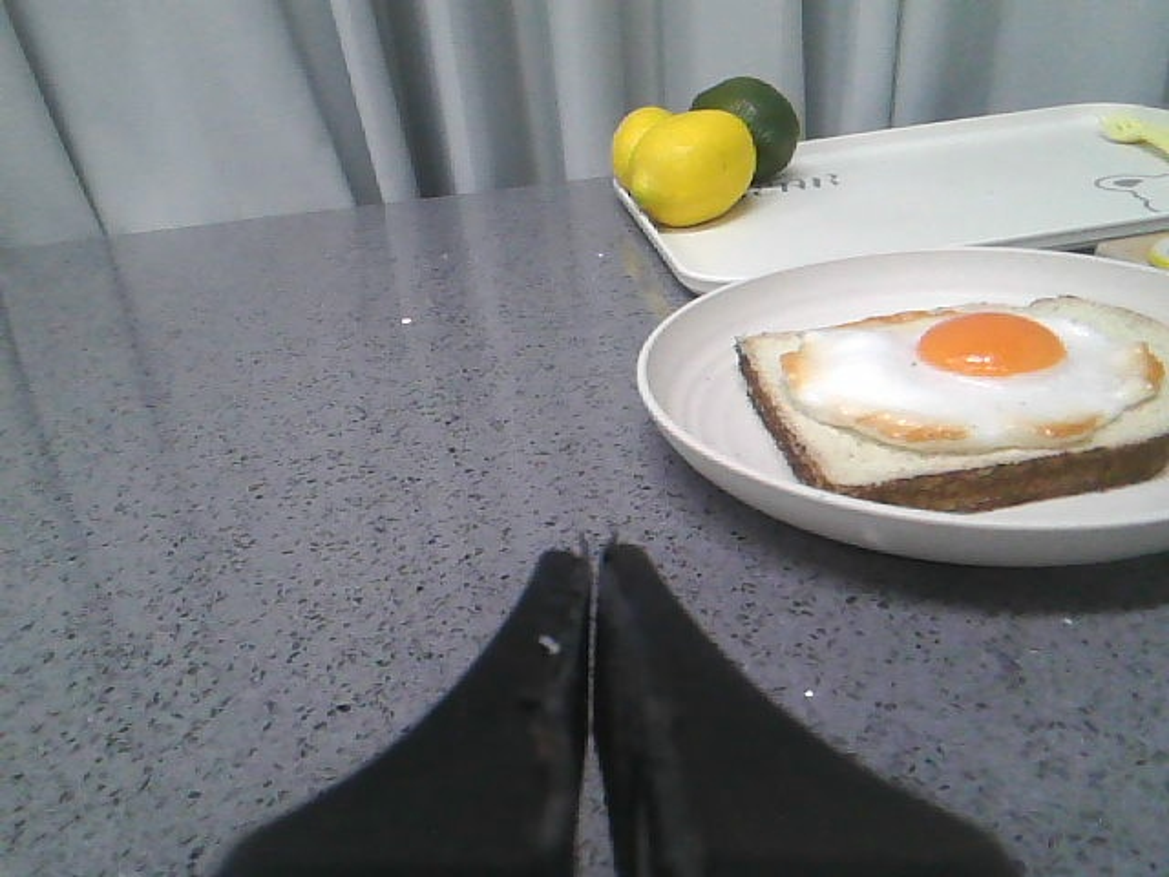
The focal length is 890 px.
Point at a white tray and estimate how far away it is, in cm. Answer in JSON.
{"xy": [1032, 178], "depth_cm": 53.9}
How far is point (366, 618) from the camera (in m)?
0.237
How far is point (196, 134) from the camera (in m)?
0.651
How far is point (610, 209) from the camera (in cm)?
59.4
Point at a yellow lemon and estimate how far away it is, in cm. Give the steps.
Pixel: (691, 165)
Opposite edges: (629, 168), (753, 168)
Size in pixels = 753 - 629 = 124 px
True size ~ 7.3 cm
Distance = focal length * true size / size in pixels = 890 * 7.3 / 124 = 52.4 cm
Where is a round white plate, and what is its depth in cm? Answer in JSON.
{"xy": [691, 388], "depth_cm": 31.4}
